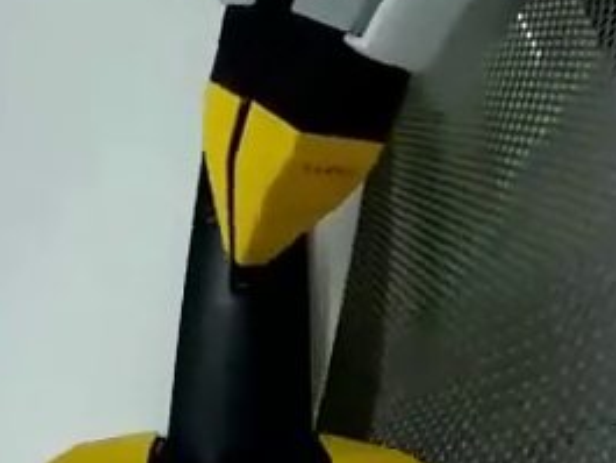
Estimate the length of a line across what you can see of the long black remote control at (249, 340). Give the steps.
True size ≈ 3.8 cm
Opposite edges: (179, 335), (311, 345)
Size in the image = √((311 − 179)² + (345 − 335)²) = 132 px
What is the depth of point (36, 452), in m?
0.120
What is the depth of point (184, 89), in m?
0.232
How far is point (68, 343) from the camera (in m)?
0.145
